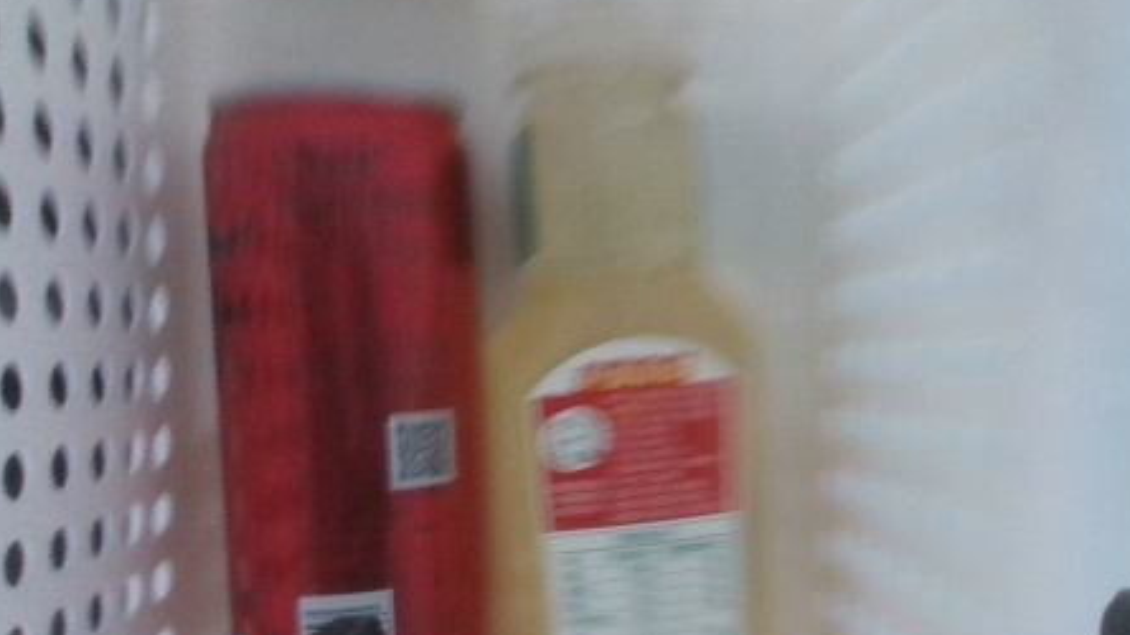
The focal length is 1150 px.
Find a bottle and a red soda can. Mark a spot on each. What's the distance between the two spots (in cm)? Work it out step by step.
Bottle: pixel (620, 369), depth ~ 24.1 cm
Red soda can: pixel (339, 186), depth ~ 23.2 cm
Difference in the image plane ~ 6.7 cm
Depth difference = 24.1 - 23.2 = 0.9 cm
Distance = sqrt(difference in the image plane**2 + depth difference**2) = sqrt(6.7**2 + 0.9**2) = 6.8 cm
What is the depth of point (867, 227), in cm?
30.2
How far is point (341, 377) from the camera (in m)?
0.232
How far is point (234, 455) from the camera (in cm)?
23.6
